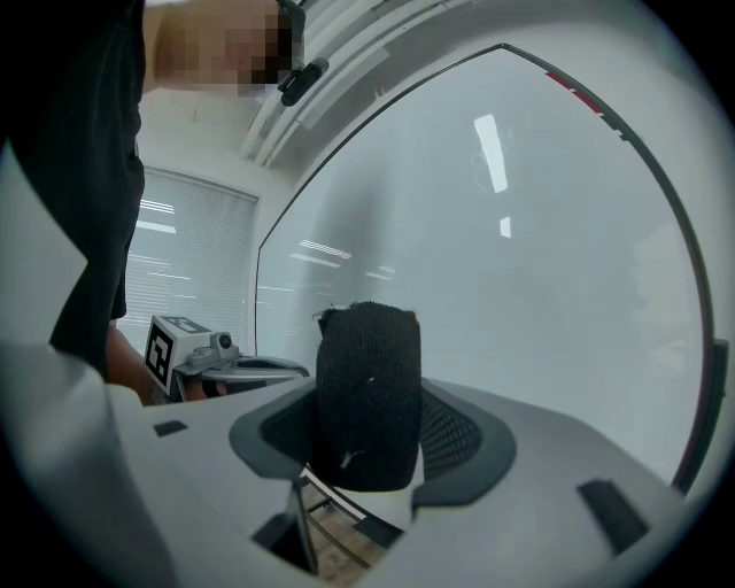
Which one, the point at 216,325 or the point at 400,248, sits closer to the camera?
the point at 400,248

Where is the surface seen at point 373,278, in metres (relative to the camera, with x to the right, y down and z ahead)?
(0.005, -0.023, 0.275)

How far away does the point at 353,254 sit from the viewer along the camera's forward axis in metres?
0.313

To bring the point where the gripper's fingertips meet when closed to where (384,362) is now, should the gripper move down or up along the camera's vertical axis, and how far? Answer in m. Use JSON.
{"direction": "up", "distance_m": 0.021}

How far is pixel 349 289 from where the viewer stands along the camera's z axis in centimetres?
31.2

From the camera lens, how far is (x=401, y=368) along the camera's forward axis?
3.01 inches

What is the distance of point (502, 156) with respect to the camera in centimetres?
14.9

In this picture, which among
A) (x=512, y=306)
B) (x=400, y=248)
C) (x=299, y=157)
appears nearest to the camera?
(x=512, y=306)

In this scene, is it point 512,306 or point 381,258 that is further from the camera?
point 381,258

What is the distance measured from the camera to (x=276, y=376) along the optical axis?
0.474ft

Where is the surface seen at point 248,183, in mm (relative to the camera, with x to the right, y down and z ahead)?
(-1042, -938, 1156)

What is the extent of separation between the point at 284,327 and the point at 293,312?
8.4 cm

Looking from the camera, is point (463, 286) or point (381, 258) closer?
point (463, 286)

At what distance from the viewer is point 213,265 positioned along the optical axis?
92.9 cm

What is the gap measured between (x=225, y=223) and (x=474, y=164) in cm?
151.9

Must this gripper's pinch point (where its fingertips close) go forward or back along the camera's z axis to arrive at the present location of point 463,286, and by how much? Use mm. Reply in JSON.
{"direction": "forward", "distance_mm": 76}

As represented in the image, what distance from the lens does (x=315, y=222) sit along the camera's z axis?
0.430m

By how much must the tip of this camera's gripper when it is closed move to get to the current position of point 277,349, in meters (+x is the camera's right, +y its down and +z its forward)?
(-0.314, 0.144, 0.434)

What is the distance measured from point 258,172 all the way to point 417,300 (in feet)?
6.023

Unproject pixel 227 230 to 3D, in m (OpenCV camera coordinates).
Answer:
(-1.052, -0.461, 1.027)

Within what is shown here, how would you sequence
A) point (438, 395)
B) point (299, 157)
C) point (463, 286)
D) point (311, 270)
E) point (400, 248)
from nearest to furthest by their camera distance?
point (438, 395) → point (463, 286) → point (400, 248) → point (311, 270) → point (299, 157)

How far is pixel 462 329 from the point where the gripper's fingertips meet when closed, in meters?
0.132

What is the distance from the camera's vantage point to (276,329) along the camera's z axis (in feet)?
1.835

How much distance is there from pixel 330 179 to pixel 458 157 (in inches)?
13.19

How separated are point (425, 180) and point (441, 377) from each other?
26.8cm

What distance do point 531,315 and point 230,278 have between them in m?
1.427

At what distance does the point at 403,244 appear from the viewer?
0.794ft
